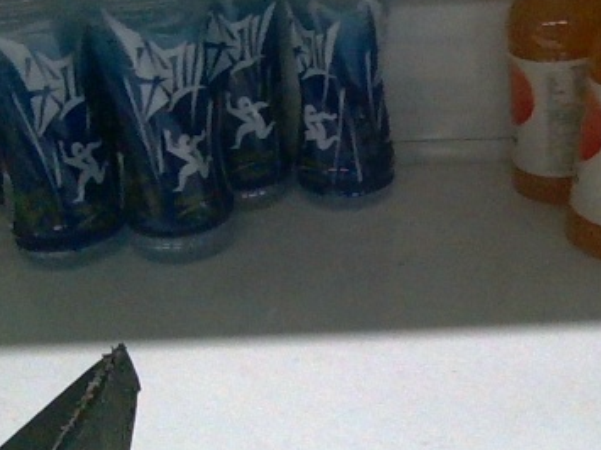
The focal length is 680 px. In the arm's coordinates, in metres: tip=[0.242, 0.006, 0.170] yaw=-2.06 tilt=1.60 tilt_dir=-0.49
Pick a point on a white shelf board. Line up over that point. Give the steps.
White shelf board: pixel (405, 389)
Going straight down, the gripper lands: below the picture
Error right in the picture ≈ 0.015 m
Error up in the picture ≈ 0.169 m
Picture right, in the arm's axes = (cos(yaw), sin(yaw)) = (cos(-2.06), sin(-2.06)) = (-0.470, -0.883)
Picture up, in the arm's axes = (-sin(yaw), cos(yaw)) = (0.883, -0.470)
Move = error right · picture right + error up · picture up = 0.015 · (-0.470, -0.883) + 0.169 · (0.883, -0.470) = (0.142, -0.093) m
Goal = tip + move = (0.242, 0.006) + (0.142, -0.093) = (0.384, -0.087) m
Length of the move = √(0.142² + (-0.093)²) = 0.170 m
Lined up to begin with (within 0.02 m)? 0.170 ≥ 0.02, so no
